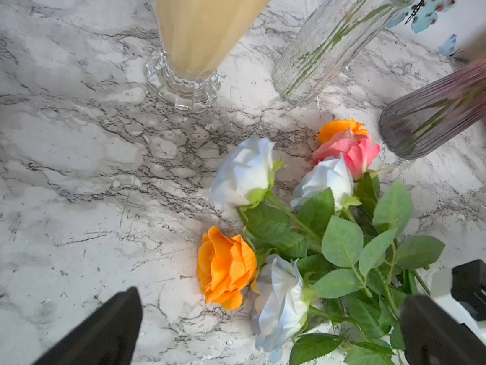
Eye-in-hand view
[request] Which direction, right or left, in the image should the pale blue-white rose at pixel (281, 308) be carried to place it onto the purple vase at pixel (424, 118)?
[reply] right
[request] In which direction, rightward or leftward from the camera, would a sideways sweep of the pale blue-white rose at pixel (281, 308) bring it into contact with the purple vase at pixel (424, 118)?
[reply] rightward
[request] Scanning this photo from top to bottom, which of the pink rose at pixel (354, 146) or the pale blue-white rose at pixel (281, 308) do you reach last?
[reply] the pale blue-white rose
